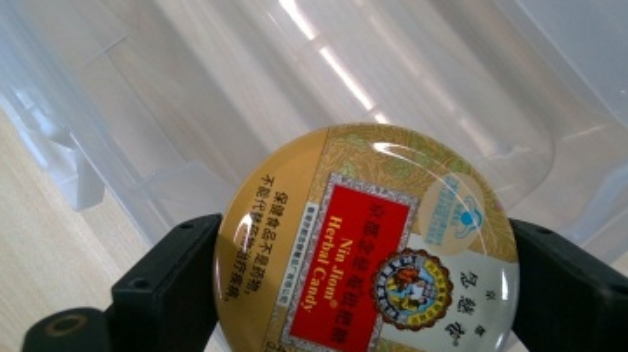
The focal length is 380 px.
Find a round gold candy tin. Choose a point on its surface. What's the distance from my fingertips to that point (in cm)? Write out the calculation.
Where the fingertips would meet: at (350, 238), depth ≈ 11.2 cm
Round gold candy tin: at (368, 267), depth ≈ 7.4 cm
Ahead = object depth - fingertip depth = 7.4 - 11.2 = -3.8 cm
Right of the fingertips ≈ 0.1 cm
Down from the fingertips ≈ 0.3 cm
Distance = sqrt(ahead^2 + right^2 + down^2) = sqrt((-3.8)^2 + 0.1^2 + 0.3^2) = 3.8 cm
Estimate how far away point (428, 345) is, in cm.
7.3
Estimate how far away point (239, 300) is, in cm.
7.5
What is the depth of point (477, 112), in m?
0.217
